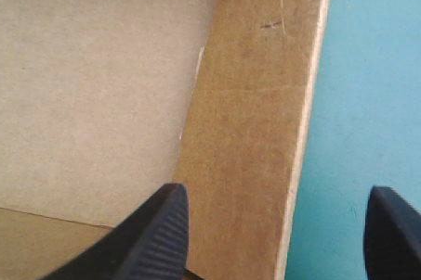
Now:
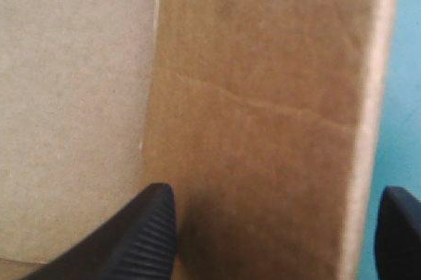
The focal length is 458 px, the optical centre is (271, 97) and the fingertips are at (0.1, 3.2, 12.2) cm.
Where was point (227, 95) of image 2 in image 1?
[244, 92]
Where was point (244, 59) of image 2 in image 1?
[256, 73]
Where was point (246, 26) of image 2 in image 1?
[258, 59]
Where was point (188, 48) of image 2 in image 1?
[221, 76]
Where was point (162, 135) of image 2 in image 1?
[199, 125]
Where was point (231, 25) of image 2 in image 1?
[249, 60]
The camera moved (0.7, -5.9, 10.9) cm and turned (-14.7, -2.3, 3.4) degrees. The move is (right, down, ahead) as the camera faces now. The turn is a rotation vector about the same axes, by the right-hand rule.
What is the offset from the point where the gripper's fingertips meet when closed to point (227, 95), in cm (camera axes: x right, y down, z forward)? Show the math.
Match in image 1: (244, 92)
Lens distortion: small
Without the rotation = (244, 92) rotated by (14.7, 2.3, -3.4) degrees = (258, -27)
Parallax in y = -27 − 95 = -122 px
Pixels from centre = -27 − 97 = -124 px
Depth = (focal length × move down − pixels from centre × move ahead) ÷ parallax = (458 × (-5.9) − (-124) × 10.9) ÷ (-122) = (-2702.2 − (-1351.6)) ÷ (-122) = -1350.6 ÷ (-122) = 11.1 cm
Right of the camera = (x − centre x) × depth ÷ focal length = (227 − 271) × 11.1 ÷ 458 = -1.1 cm
Down from the camera = (y − centre y) × depth ÷ focal length = (95 − 97) × 11.1 ÷ 458 = 0.0 cm
Offset = (right, down, depth) − fingertips = (-1.1, 0.0, 11.1) − (0.1, 3.2, 12.2) = (-1.2, -3.2, -1.1) cm
Between the fingers? no
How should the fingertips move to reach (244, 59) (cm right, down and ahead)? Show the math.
Match in image 1: (256, 73)
Lens distortion: small
Without the rotation = (256, 73) rotated by (14.7, 2.3, -3.4) degrees = (269, -49)
Parallax in y = -49 − 59 = -108 px
Pixels from centre = -49 − 97 = -146 px
Depth = (focal length × move down − pixels from centre × move ahead) ÷ parallax = (458 × (-5.9) − (-146) × 10.9) ÷ (-108) = (-2702.2 − (-1591.4)) ÷ (-108) = -1110.8 ÷ (-108) = 10.3 cm
Right of the camera = (x − centre x) × depth ÷ focal length = (244 − 271) × 10.3 ÷ 458 = -0.6 cm
Down from the camera = (y − centre y) × depth ÷ focal length = (59 − 97) × 10.3 ÷ 458 = -0.9 cm
Offset = (right, down, depth) − fingertips = (-0.6, -0.9, 10.3) − (0.1, 3.2, 12.2) = (-0.7, -4.1, -1.9) cm
Between the fingers? no
